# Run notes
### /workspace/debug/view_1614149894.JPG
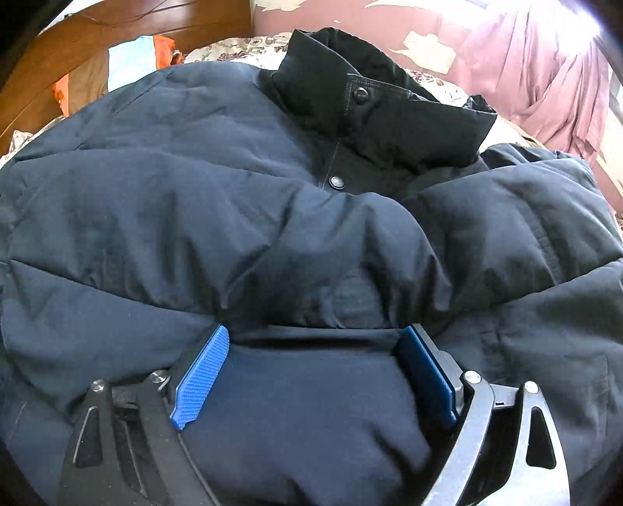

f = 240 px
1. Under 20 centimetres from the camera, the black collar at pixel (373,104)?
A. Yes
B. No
A
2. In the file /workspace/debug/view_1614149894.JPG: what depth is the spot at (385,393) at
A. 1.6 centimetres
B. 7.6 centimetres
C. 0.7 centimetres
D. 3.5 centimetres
B
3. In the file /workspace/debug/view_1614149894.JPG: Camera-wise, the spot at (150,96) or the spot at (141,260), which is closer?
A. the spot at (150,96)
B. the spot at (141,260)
B
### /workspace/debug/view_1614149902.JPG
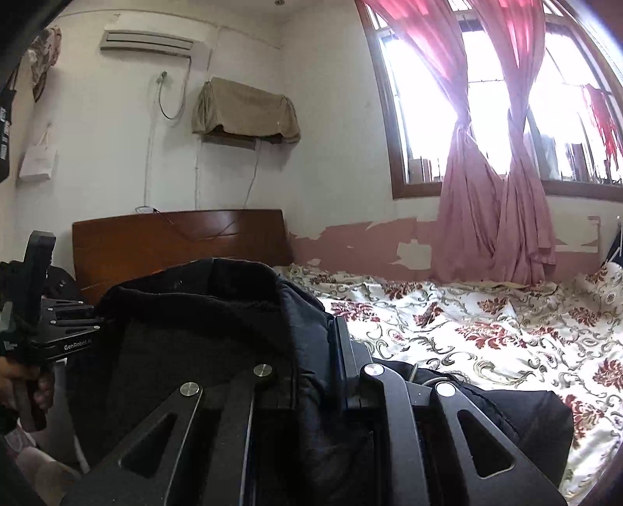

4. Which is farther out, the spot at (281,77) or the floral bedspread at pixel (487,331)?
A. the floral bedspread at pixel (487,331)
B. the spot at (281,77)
B
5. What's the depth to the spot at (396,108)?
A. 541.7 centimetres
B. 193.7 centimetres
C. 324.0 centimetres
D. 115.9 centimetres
D
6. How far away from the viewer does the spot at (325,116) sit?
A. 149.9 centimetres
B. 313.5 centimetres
A
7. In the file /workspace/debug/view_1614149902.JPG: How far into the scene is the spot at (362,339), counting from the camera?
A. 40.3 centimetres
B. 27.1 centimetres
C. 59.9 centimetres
C
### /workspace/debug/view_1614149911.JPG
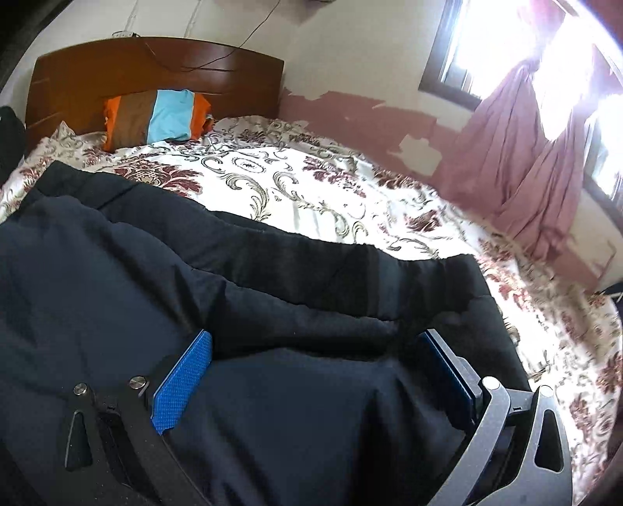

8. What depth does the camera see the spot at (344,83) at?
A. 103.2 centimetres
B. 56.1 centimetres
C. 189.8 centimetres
A
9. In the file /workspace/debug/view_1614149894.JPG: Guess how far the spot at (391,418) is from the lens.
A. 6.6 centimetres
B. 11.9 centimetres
A
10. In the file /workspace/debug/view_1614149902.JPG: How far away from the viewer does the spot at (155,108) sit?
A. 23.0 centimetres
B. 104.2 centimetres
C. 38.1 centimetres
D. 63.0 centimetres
B
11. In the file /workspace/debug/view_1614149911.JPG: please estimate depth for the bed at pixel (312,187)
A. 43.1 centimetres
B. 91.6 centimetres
A
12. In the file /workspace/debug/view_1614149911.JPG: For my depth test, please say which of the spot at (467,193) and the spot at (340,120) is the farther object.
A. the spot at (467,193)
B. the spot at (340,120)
B
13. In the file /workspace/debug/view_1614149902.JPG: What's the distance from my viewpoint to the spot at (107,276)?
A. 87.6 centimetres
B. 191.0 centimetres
A
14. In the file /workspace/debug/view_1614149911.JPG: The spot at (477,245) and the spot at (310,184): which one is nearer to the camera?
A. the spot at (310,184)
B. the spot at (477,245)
A
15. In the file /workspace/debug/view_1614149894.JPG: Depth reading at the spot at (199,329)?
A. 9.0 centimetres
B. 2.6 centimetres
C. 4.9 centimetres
A
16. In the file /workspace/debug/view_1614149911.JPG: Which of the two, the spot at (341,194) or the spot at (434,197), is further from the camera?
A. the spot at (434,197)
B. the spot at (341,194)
A
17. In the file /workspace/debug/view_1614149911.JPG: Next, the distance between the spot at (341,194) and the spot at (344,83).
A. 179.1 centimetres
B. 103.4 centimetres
B
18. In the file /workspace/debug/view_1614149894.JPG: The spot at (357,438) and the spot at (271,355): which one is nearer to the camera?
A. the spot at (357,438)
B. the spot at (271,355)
A
